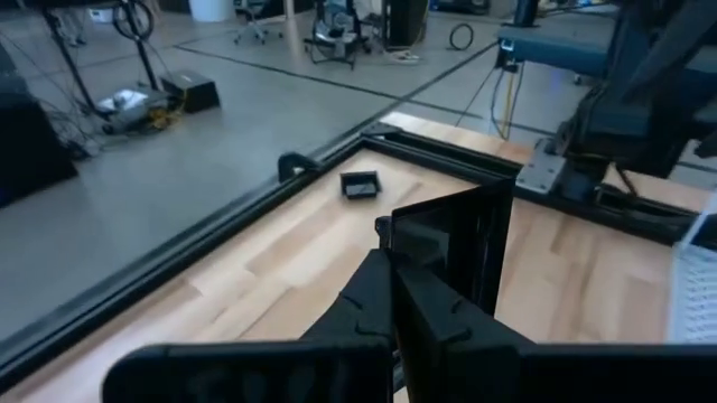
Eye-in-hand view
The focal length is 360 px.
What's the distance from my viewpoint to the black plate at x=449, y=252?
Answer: About 12.6 cm.
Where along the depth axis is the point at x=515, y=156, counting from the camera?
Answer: The depth is 64.8 cm.
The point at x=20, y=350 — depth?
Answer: 34.7 cm or so.
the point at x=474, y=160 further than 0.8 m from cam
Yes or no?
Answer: No
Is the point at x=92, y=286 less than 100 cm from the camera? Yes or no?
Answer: No
